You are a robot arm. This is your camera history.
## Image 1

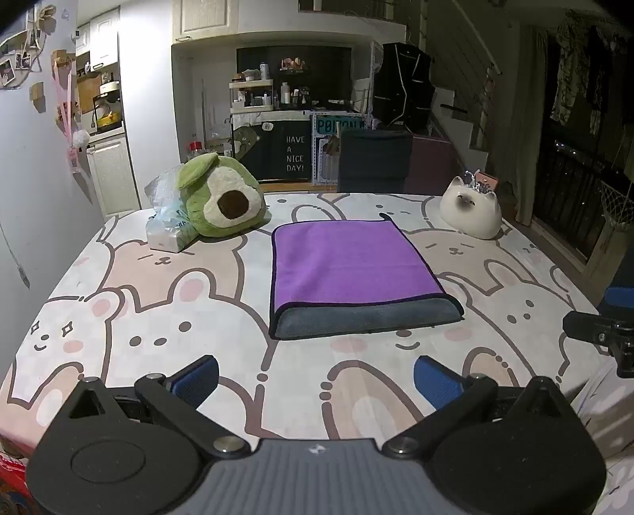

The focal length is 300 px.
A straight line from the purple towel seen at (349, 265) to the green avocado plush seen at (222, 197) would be 29.1 cm long.
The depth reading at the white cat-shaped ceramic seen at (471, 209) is 62.2 cm.
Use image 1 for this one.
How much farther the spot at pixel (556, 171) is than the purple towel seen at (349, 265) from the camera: 148.2 cm.
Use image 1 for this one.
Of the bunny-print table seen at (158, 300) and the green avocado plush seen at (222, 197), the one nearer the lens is the bunny-print table.
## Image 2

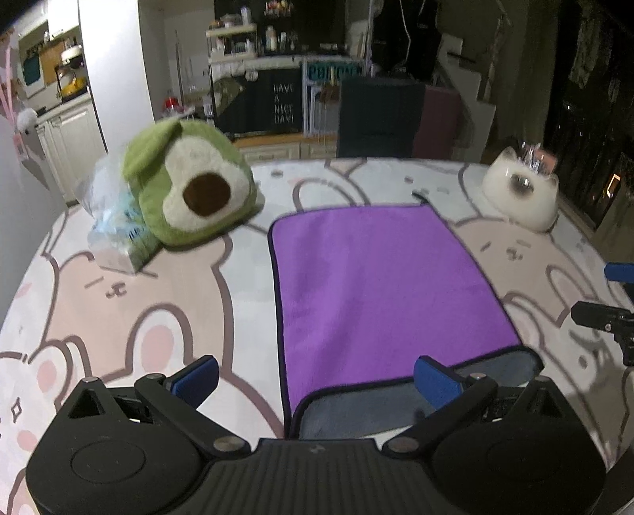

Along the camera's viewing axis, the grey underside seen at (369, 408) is 24.2 cm out.
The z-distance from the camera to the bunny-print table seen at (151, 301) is 33.4 cm.
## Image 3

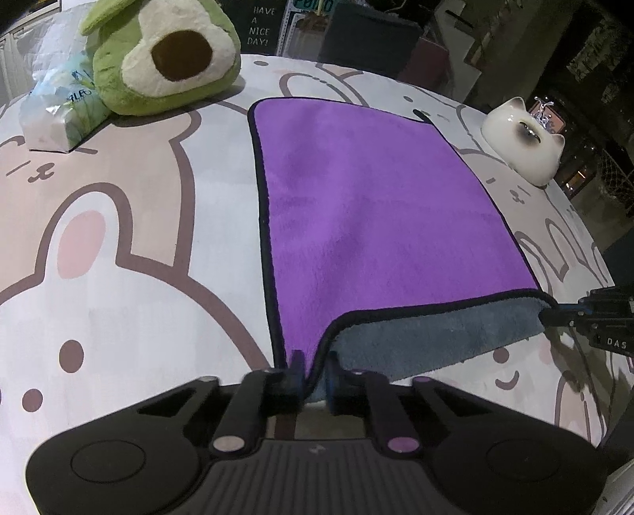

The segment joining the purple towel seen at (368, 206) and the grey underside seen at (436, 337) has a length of 12.1 cm.
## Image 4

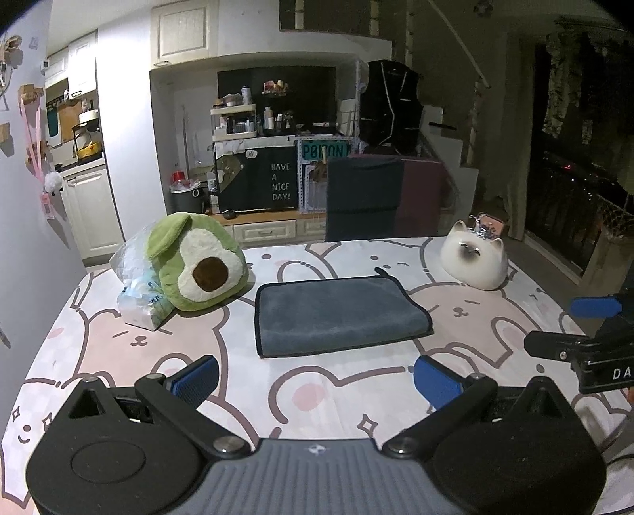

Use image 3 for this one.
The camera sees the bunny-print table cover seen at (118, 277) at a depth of 16.3 cm.
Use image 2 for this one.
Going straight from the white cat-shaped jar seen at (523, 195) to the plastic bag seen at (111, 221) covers 67.3 cm.
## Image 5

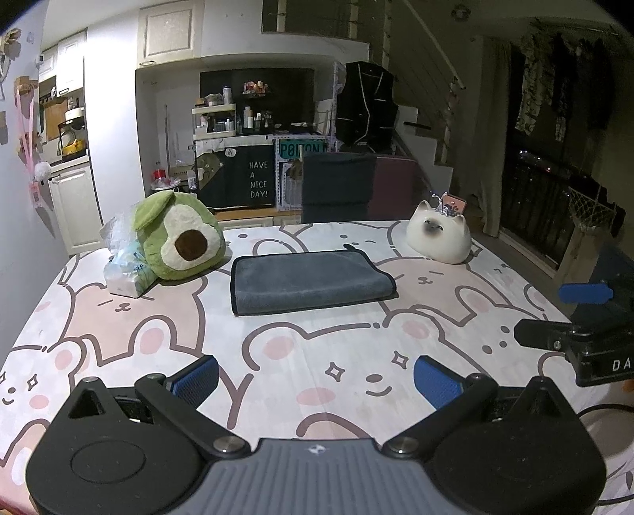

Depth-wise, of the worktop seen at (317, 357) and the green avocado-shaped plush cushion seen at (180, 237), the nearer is the worktop.
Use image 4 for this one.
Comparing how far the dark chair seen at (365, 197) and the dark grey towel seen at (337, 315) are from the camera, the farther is the dark chair.
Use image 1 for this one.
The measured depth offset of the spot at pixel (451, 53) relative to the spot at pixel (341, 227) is 95.3 cm.
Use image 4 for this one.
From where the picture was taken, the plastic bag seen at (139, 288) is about 46.4 cm away.
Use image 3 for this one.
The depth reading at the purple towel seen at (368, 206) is 24.0 cm.
